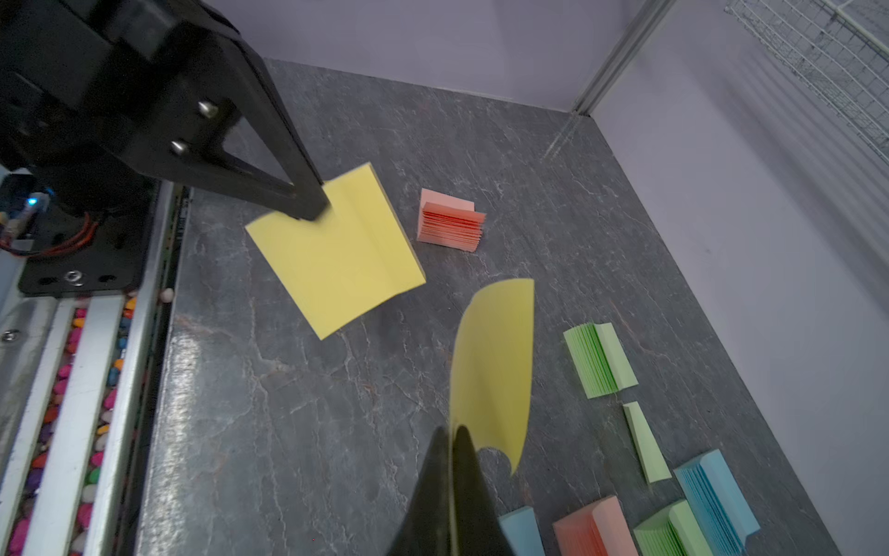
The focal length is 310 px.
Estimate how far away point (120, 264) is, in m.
0.271
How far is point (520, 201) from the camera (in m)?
0.488
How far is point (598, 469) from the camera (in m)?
0.334
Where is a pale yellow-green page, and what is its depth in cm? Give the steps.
Location: (344, 261)
Endpoints: (282, 283), (397, 219)
Span in the image = √((397 - 282)² + (283 - 219)²) = 132 px
Physical span ≈ 7.3 cm
Depth = focal length × physical span / span in the image = 310 × 7.3 / 132 = 17.1 cm
